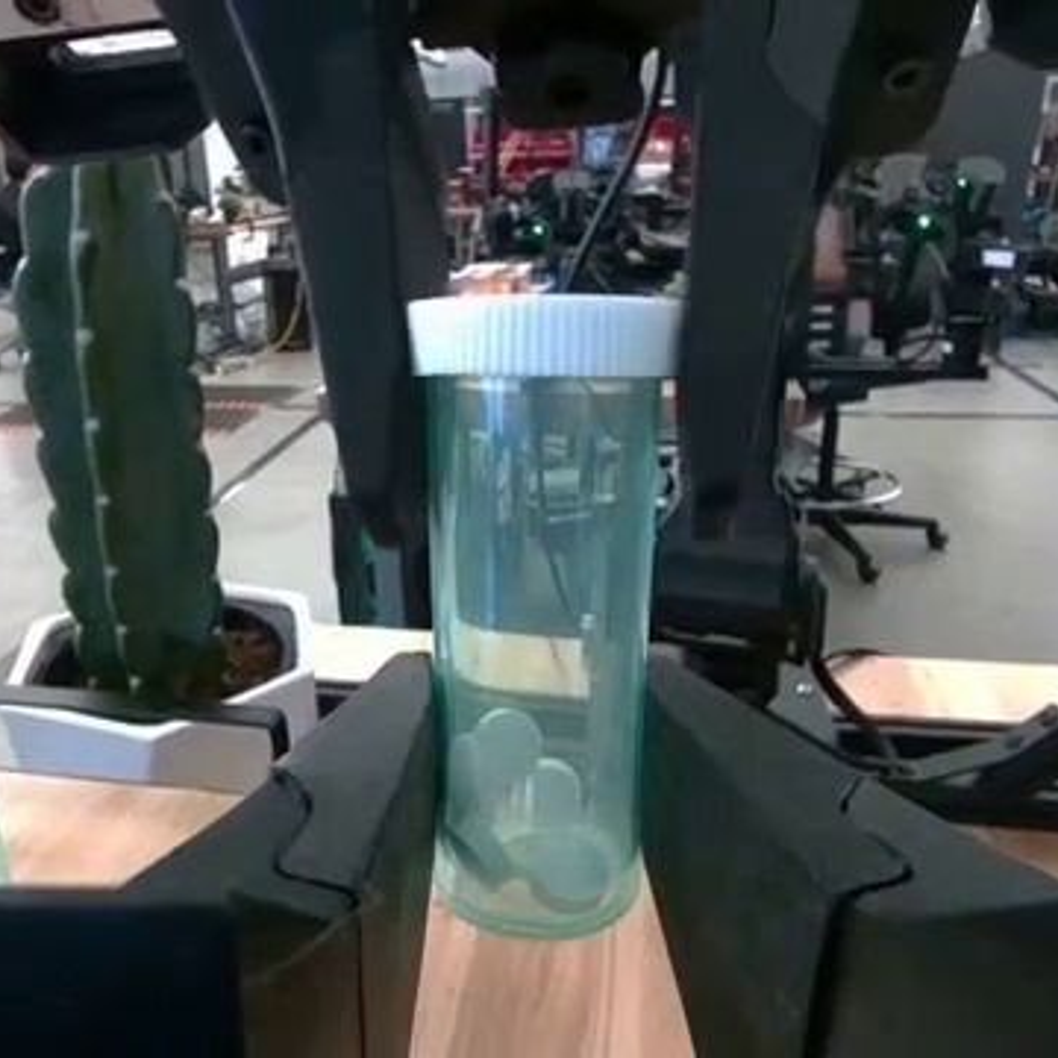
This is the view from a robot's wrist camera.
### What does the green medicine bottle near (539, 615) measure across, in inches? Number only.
0.8

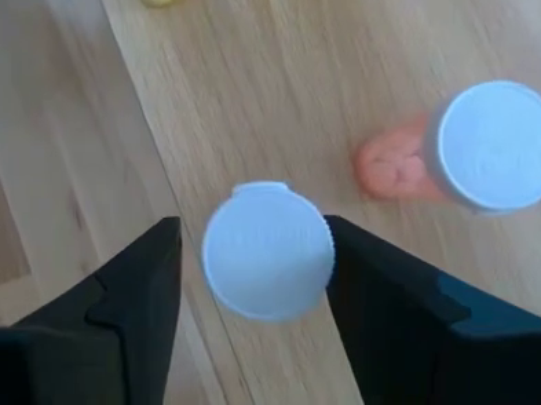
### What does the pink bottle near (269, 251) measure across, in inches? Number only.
1.0

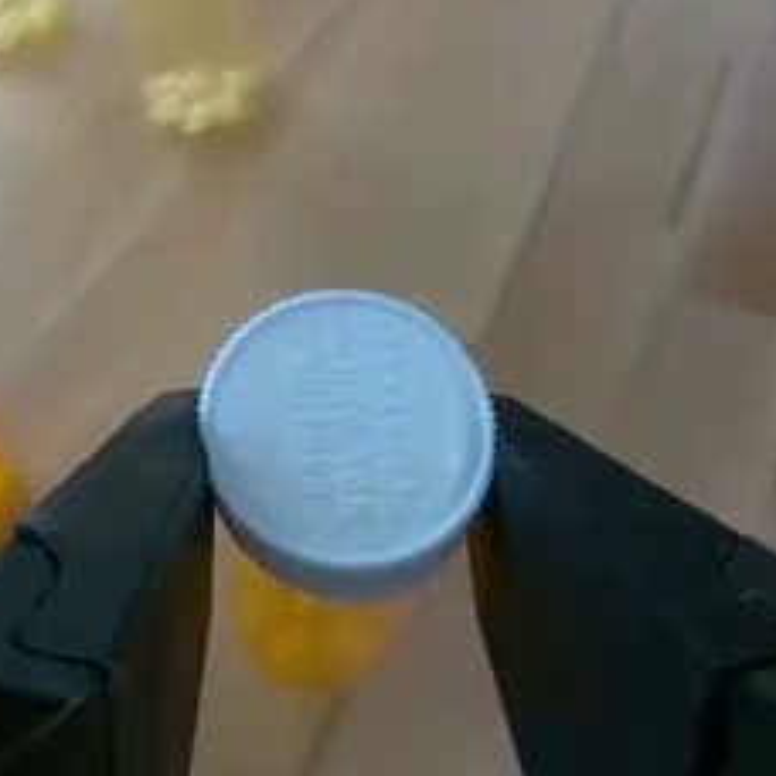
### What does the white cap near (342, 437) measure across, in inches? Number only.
1.0

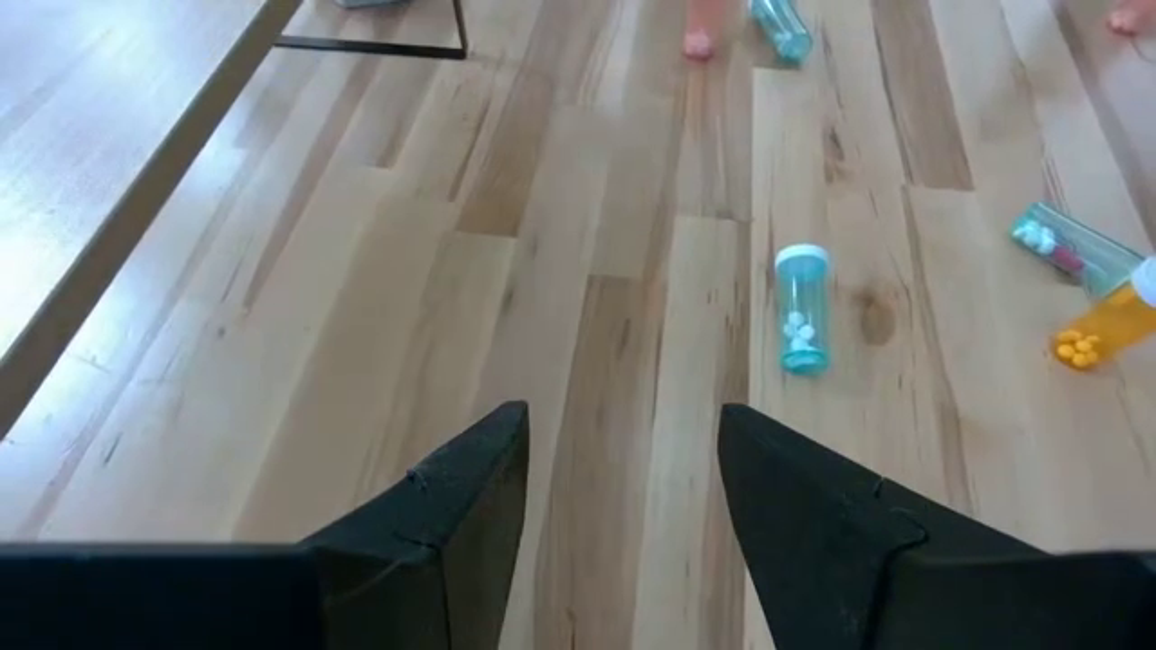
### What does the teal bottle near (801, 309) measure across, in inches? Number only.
0.9

